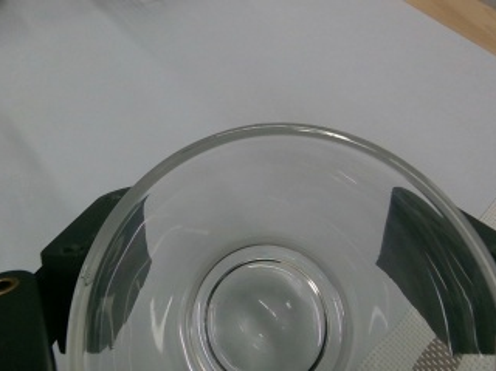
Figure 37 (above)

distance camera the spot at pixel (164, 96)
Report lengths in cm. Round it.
20 cm
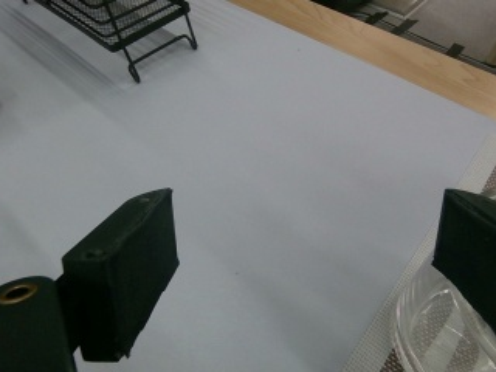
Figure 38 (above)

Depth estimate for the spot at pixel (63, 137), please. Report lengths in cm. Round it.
26 cm
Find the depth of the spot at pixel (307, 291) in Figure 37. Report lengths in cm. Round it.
13 cm
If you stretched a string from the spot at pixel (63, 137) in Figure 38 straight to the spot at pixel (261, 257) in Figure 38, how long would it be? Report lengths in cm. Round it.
18 cm
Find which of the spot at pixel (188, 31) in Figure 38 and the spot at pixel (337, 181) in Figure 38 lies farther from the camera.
The spot at pixel (188, 31) in Figure 38
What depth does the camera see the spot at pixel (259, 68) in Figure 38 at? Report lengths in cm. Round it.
29 cm
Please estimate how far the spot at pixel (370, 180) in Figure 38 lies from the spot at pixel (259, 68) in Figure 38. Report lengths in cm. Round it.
14 cm
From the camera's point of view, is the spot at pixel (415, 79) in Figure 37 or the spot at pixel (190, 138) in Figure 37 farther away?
The spot at pixel (415, 79) in Figure 37
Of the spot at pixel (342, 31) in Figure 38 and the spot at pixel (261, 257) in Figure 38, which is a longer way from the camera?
The spot at pixel (342, 31) in Figure 38
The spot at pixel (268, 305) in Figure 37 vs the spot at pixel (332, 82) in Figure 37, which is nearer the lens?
The spot at pixel (268, 305) in Figure 37
